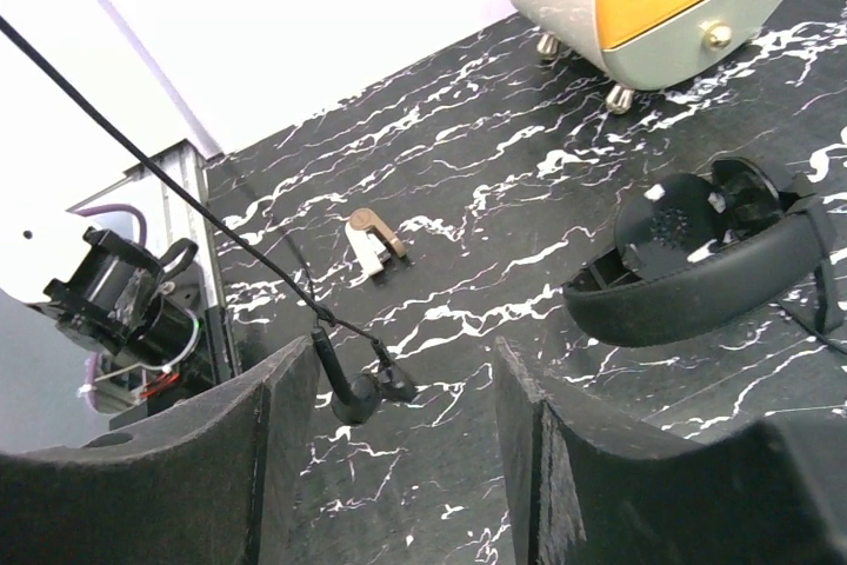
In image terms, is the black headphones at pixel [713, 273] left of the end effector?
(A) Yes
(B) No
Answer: B
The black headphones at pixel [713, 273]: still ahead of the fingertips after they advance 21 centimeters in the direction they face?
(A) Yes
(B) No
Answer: B
